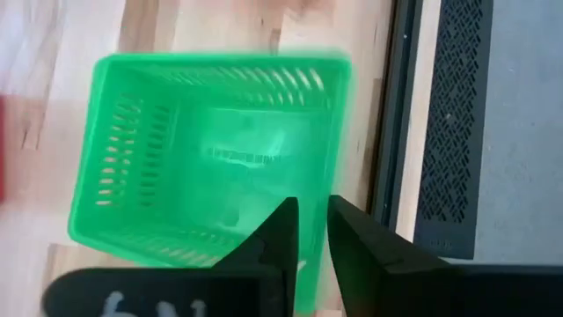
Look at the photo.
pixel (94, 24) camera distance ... 9 in
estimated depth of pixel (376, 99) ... 10 in
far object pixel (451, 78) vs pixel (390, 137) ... pixel (451, 78)
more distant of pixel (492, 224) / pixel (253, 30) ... pixel (492, 224)
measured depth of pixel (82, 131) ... 9 in
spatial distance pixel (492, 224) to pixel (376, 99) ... 48 in
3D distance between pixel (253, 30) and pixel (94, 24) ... 5 in
